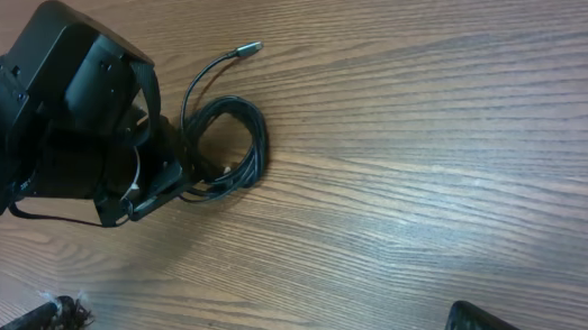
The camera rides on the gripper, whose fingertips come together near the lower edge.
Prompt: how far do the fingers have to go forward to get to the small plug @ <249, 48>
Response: 0.380m

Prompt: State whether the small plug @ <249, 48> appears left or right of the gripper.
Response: Left

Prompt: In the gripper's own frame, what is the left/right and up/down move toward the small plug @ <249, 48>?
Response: Left 0.027m and up 0.039m

